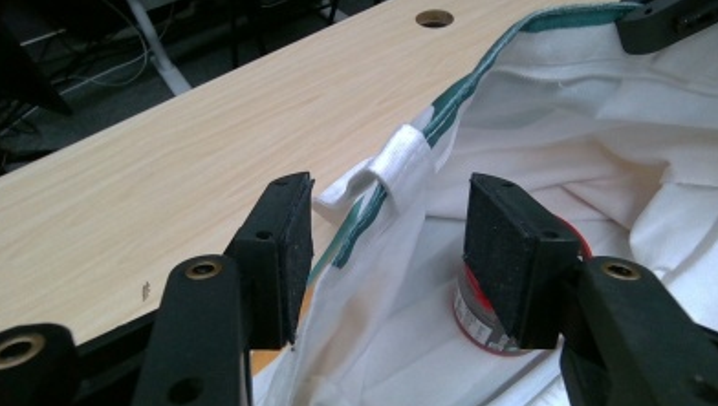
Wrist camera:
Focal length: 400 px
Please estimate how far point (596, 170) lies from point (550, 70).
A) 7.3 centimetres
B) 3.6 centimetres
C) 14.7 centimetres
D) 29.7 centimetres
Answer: C
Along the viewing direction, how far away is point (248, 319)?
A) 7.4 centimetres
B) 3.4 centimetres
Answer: A
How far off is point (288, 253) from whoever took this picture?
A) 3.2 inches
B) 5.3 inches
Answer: A
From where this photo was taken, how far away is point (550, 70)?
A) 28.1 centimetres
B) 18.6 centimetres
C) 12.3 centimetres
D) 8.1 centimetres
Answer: B
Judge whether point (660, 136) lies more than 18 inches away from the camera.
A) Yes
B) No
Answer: B
